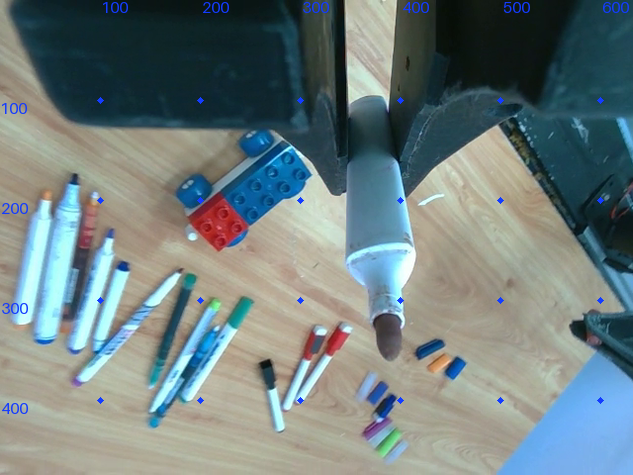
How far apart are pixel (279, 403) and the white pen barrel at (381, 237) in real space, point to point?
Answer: 43.6 centimetres
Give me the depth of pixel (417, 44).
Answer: 7.6 centimetres
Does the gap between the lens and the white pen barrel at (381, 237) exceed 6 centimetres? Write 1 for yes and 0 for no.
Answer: 1
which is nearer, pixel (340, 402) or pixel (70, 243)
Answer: Pixel (70, 243)
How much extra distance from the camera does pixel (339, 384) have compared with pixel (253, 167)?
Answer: 17.9 centimetres
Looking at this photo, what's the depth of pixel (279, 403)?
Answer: 48.4 centimetres
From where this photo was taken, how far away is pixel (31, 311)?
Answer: 33.6 centimetres
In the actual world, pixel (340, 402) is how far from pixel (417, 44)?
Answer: 50.7 centimetres
